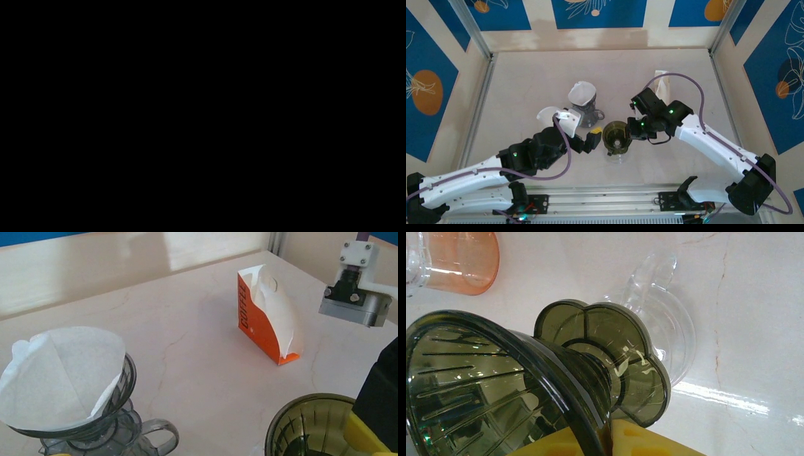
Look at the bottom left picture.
Input: Estimate the physical length of the orange filter box at pixel x=265, y=320 from the picture.
Output: 181 millimetres
Input: Say which is more distant from the camera: the orange filter box at pixel x=265, y=320 or the white coffee filter at pixel x=58, y=377.
Output: the orange filter box
Input: I need the actual distance from the orange filter box at pixel x=265, y=320 to the white coffee filter at pixel x=58, y=377, not the on-screen one.
Output: 326 millimetres
